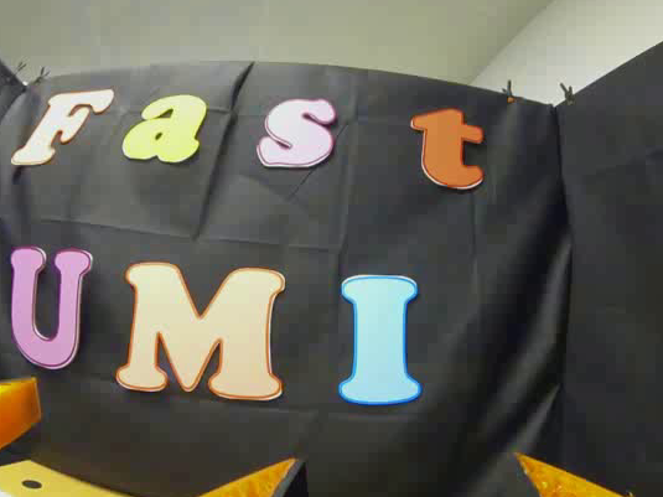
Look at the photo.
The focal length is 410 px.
Of point [421, 490] and point [449, 231], the shallower in depth is point [421, 490].
From the look of it, point [433, 491] is 27 inches from the camera.
In this image, the depth of point [430, 378] is roughly 30 inches.
Of point [301, 433] and point [232, 105], the one nearer the lens is point [301, 433].
Point [507, 189] lies at roughly 37 inches from the camera.
The estimated distance from point [301, 433] to point [433, 491] is 13 inches.
